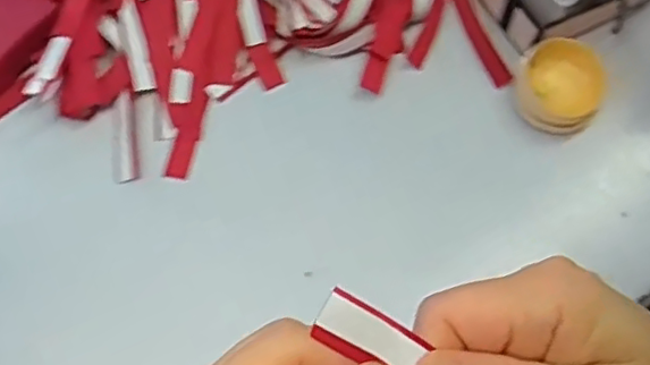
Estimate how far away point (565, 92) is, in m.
0.409
